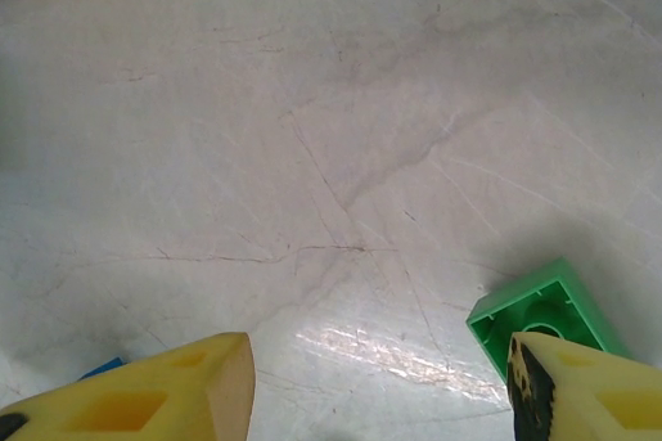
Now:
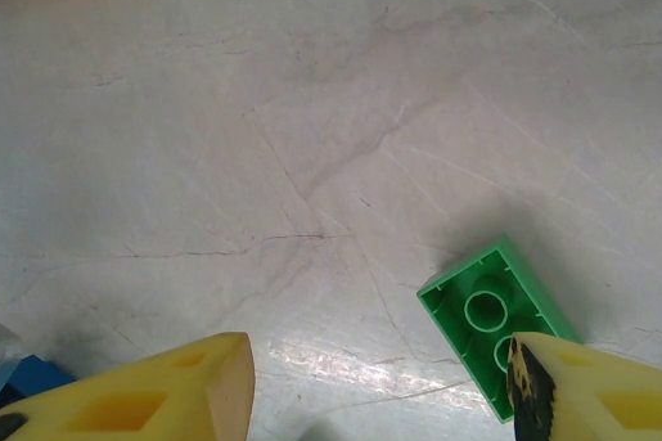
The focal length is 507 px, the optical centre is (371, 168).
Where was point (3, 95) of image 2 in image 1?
[34, 88]
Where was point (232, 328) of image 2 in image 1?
[265, 337]
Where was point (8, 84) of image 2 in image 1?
[39, 76]
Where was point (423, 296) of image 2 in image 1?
[473, 324]
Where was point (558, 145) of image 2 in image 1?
[627, 164]
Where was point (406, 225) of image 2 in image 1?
[453, 242]
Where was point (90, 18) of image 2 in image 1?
[121, 10]
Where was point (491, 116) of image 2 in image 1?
[552, 129]
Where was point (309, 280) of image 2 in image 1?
[347, 294]
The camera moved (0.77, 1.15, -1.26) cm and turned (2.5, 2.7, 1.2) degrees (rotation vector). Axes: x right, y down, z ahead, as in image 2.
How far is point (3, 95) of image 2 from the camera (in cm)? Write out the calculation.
In image 1: (34, 88)
Lens distortion: small
With the camera's turn undone = (34, 88) rotated by (-2.5, -2.7, -1.2) degrees = (-1, 116)
Disparity in y = 116 − 95 = 21 px
Pixels from centre = 116 − 168 = -52 px
Depth = (focal length × move down − pixels from centre × move ahead) / disparity = (507 × 1.15 − (-52) × (-1.26)) / 21 = (583.05 − 65.52) / 21 = 517.53 / 21 = 24.6 cm
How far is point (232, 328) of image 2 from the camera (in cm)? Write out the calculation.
In image 1: (265, 337)
Lens distortion: small
With the camera's turn undone = (265, 337) rotated by (-2.5, -2.7, -1.2) degrees = (242, 367)
Disparity in y = 367 − 328 = 39 px
Pixels from centre = 367 − 168 = 199 px
Depth = (focal length × move down − pixels from centre × move ahead) / disparity = (507 × 1.15 − 199 × (-1.26)) / 39 = (583.05 − (-250.74)) / 39 = 833.79 / 39 = 21.4 cm
